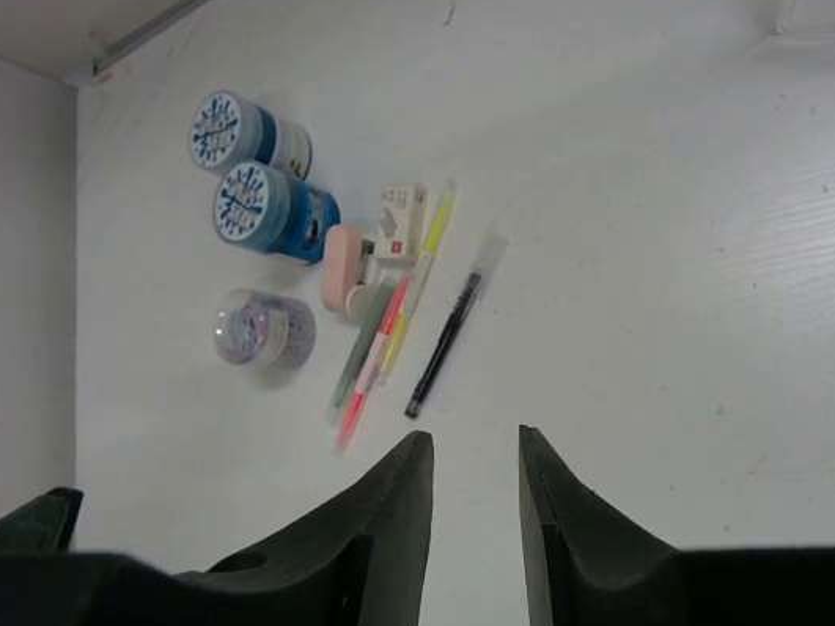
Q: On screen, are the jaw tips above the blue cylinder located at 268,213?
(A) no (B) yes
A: (A) no
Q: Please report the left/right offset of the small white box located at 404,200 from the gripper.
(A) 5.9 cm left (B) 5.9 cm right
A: (A) 5.9 cm left
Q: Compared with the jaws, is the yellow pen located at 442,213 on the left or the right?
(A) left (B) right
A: (A) left
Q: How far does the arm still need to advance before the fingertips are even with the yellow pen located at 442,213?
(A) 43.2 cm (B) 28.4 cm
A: (B) 28.4 cm
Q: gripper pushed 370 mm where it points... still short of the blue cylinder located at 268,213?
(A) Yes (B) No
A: (B) No
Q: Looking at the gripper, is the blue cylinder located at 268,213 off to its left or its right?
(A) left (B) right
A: (A) left
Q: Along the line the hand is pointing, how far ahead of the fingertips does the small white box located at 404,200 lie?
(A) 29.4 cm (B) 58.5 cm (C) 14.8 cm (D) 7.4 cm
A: (A) 29.4 cm
